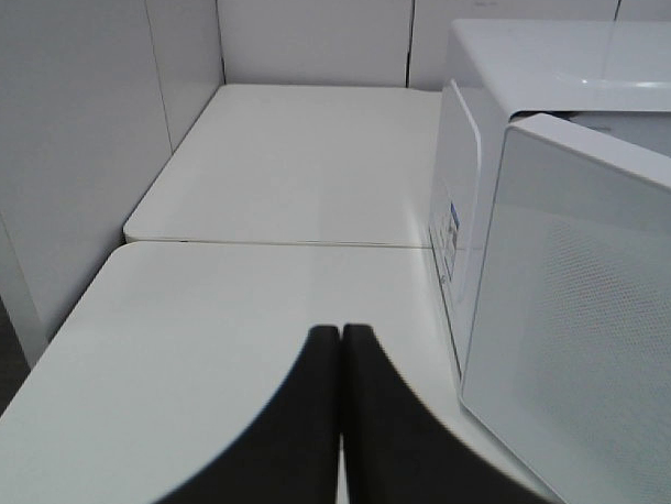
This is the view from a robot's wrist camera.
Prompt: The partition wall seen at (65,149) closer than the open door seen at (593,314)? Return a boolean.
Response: False

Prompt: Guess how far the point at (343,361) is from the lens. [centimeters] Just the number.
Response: 10.0

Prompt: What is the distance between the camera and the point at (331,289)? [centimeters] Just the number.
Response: 56.2

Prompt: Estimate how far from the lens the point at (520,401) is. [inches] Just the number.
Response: 14.9

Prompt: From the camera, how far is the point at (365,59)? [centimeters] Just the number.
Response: 104.2

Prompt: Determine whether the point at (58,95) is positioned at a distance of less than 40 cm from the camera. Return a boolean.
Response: False

